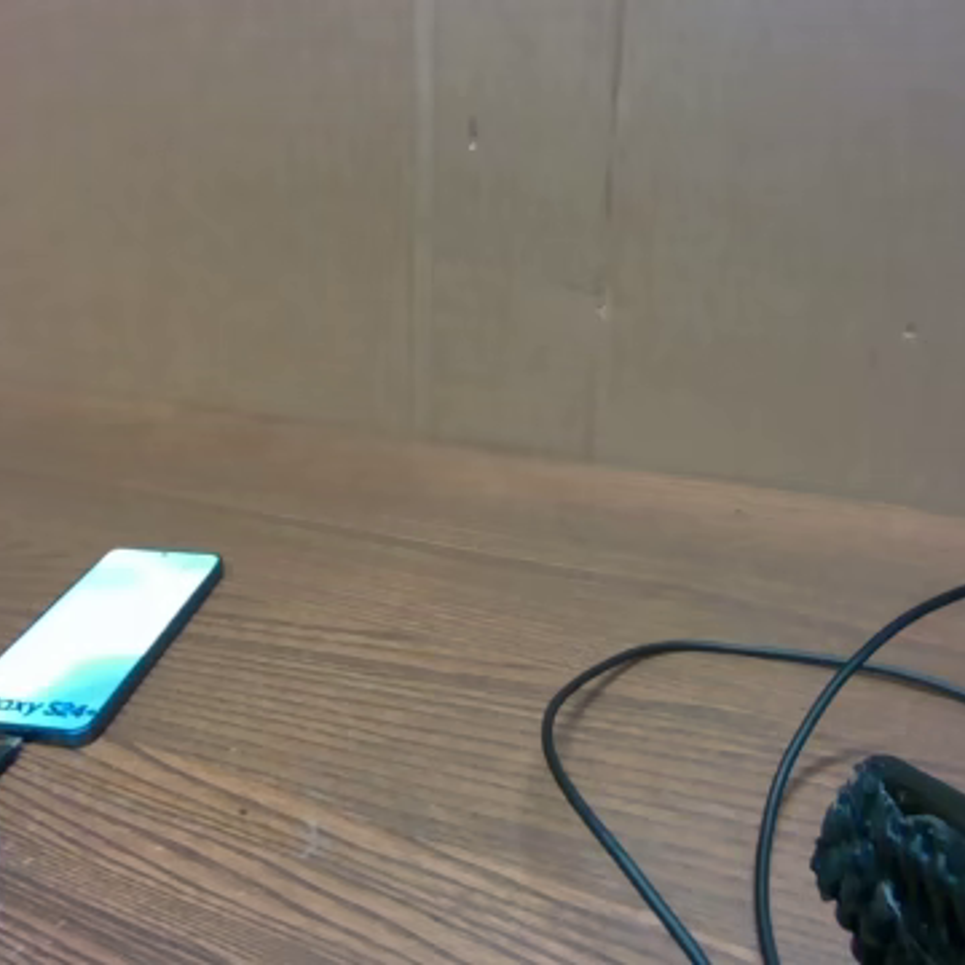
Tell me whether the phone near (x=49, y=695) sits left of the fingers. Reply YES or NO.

YES

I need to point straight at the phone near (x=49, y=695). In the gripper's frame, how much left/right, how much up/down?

left: 17.6 cm, then down: 18.5 cm

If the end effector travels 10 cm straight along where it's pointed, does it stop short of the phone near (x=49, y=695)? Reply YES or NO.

YES

